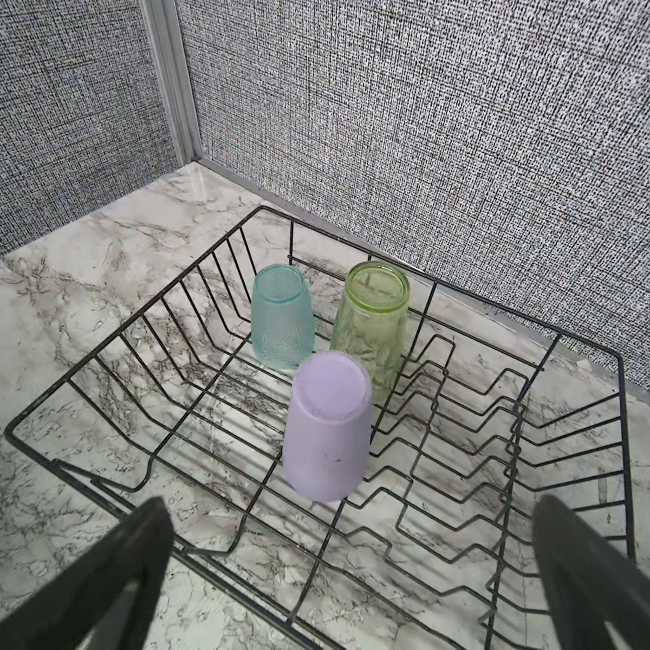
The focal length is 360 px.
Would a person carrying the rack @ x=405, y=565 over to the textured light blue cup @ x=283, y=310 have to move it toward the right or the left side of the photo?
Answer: left
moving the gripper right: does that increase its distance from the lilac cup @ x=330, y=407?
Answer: yes
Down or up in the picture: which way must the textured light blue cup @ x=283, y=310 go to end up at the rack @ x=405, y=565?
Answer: down
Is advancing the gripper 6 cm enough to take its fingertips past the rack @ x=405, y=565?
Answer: no
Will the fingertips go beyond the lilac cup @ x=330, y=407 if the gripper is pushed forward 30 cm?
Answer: yes
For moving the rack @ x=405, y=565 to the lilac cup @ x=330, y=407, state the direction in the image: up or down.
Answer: up
